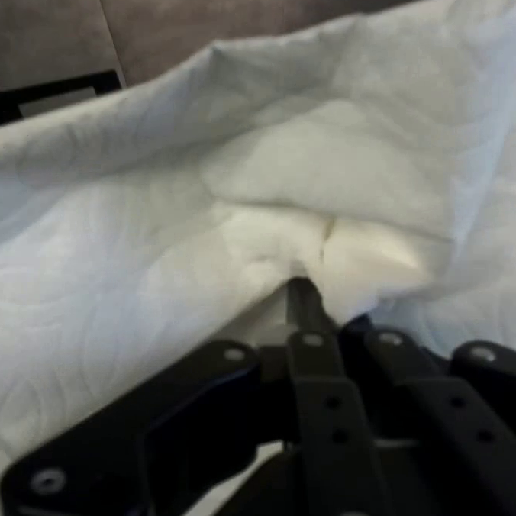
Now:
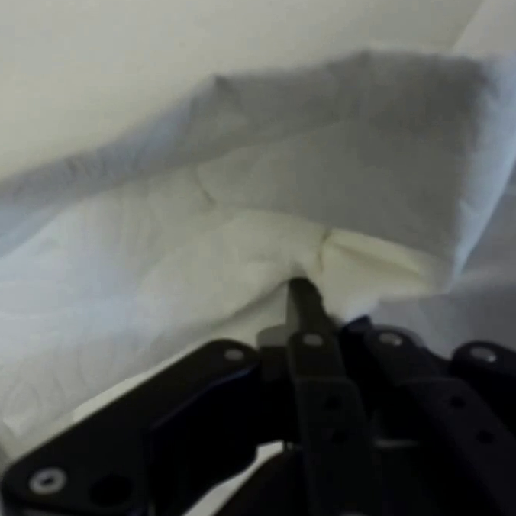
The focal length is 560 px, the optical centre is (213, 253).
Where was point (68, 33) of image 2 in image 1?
hidden
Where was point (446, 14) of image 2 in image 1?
out of view
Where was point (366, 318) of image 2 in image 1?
on the gripper
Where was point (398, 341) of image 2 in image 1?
on the gripper
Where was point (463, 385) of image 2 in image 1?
on the gripper
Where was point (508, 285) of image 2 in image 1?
out of view
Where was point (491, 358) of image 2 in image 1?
on the gripper
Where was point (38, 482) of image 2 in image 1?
on the gripper
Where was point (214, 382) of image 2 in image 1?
on the gripper
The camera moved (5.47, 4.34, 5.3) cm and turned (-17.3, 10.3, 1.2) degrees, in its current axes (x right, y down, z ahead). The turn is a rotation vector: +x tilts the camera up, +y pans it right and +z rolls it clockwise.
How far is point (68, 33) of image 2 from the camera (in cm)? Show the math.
Match in image 1: hidden, so can't triangulate
Estimated depth ≈ 15.0 cm
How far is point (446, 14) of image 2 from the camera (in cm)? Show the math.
Match in image 1: out of view, so can't triangulate
Estimated depth ≈ 14.0 cm
